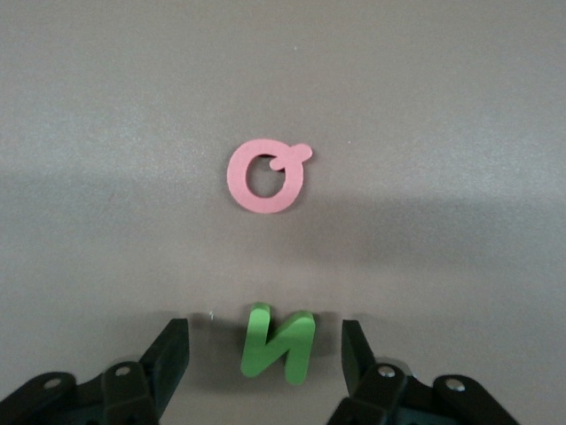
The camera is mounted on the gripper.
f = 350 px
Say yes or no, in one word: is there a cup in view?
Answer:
No
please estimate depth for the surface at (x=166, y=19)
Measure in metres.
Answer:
0.152
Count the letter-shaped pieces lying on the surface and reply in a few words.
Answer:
Two letters
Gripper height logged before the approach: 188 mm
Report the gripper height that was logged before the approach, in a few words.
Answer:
188 mm
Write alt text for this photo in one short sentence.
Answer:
A pink letter and a green letter lie on a plain grey surface near a black gripper.
